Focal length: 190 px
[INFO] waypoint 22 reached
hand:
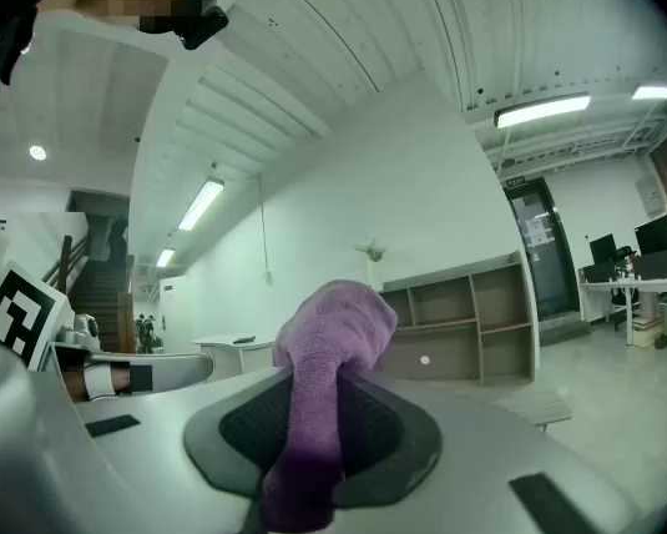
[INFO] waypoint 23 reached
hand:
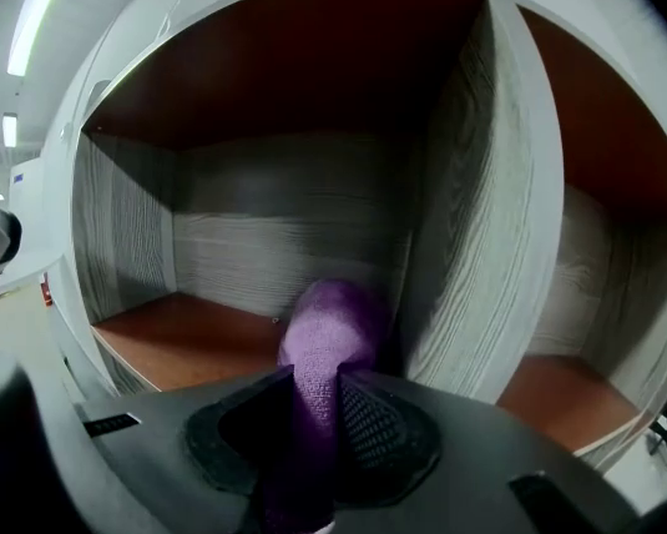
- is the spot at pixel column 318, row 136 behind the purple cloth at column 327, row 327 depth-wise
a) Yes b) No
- a)
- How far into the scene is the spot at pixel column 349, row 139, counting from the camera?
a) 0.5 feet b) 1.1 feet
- a)
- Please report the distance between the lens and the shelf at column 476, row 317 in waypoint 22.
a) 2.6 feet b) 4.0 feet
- a)
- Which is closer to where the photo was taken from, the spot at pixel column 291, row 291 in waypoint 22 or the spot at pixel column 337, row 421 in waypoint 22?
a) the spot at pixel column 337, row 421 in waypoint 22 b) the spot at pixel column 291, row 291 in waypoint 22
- a)
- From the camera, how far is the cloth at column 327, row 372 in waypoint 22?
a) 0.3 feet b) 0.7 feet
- a)
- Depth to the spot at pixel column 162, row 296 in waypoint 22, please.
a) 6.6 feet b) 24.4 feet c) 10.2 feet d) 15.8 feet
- c)
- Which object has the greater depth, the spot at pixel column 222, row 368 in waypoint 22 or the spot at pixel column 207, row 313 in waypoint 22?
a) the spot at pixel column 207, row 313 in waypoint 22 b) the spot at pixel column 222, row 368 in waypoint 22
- a)
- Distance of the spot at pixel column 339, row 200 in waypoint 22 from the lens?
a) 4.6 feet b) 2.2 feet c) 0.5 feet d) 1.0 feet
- a)
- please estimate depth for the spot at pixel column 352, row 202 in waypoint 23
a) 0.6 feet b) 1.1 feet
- a)
